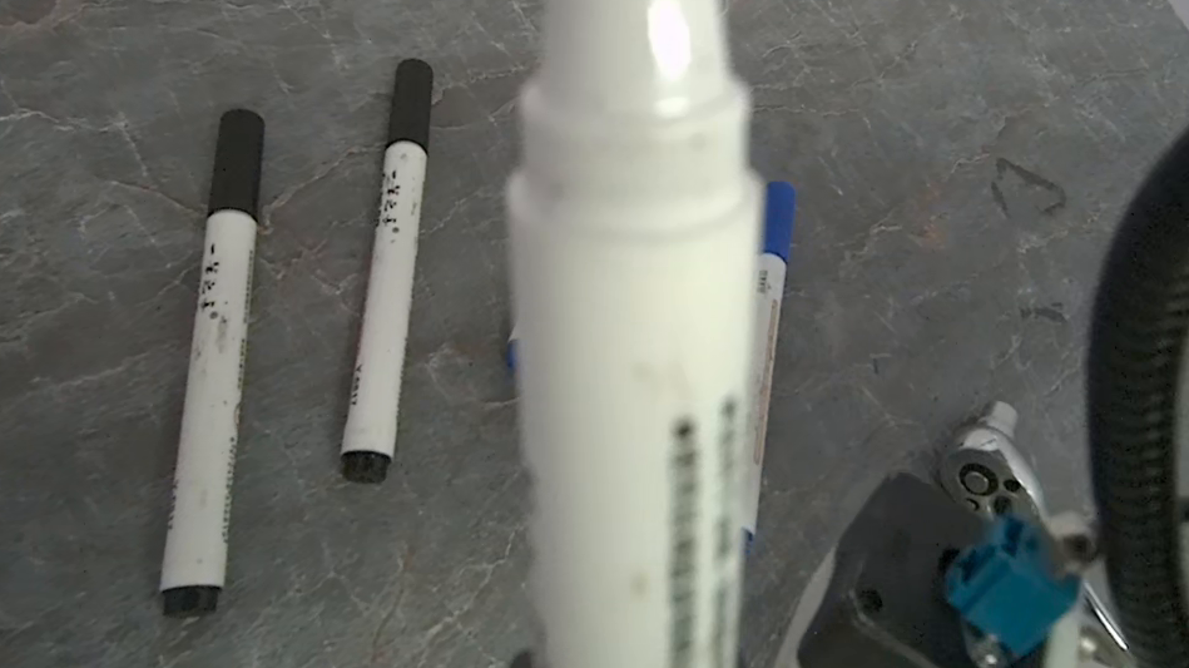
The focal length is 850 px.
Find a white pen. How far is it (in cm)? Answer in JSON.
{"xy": [368, 443], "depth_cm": 23.4}
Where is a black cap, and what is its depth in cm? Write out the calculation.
Location: (243, 129)
Endpoints: (233, 209), (240, 109)
Apparent span = sqrt((240 - 233)**2 + (209 - 109)**2) = 100 px
True span ~ 3.1 cm
Distance from the camera = focal length * true span / apparent span = 850 * 3.1 / 100 = 26.4 cm
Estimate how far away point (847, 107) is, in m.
0.392
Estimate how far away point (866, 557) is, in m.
0.143
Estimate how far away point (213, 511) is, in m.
0.213
